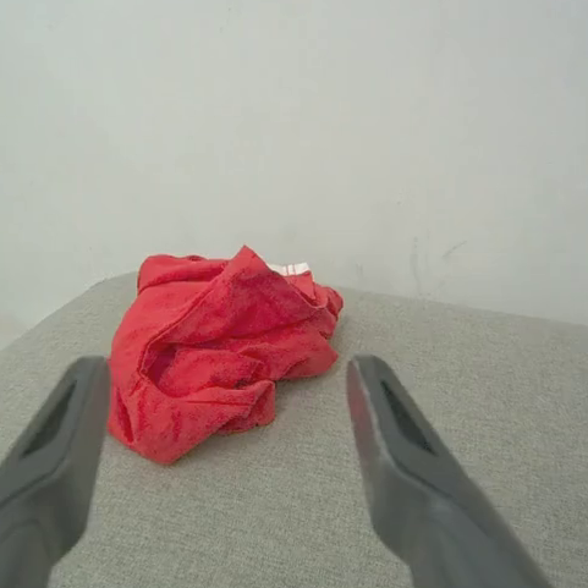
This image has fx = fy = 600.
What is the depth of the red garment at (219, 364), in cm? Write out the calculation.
True size ≈ 11.6 cm
Edge pixels: (186, 453), (259, 258)
Size in pixels = √((259 - 186)² + (453 - 258)²) = 208 px
Distance = focal length · true size / size in pixels = 600 · 11.6 / 208 = 33.5 cm
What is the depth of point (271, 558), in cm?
26.6
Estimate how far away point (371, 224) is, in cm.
66.5
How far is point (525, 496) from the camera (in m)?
0.287
